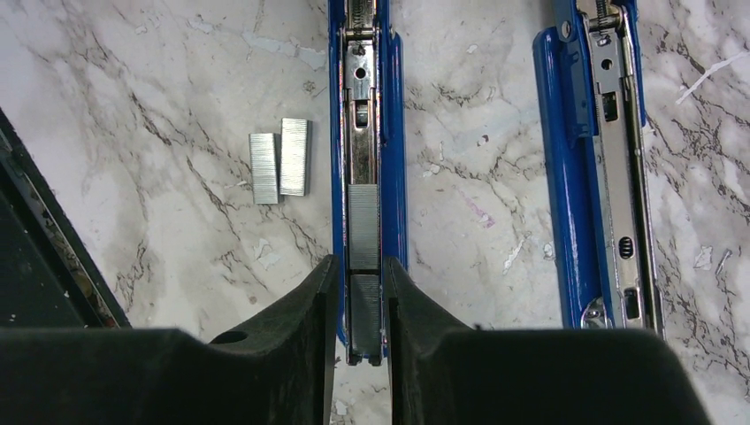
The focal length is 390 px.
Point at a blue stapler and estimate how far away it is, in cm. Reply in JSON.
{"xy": [586, 53], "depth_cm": 14.0}
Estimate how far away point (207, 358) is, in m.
0.040
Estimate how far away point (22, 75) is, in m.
0.189
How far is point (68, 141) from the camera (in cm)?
19.2
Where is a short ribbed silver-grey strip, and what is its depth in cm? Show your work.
Position in the image: (261, 139)
Endpoints: (263, 134), (265, 203)
Span in pixels = √((265 - 263)² + (203 - 134)²) = 69 px
True span ≈ 3.2 cm
Depth = focal length · true span / span in pixels = 390 · 3.2 / 69 = 18.1 cm
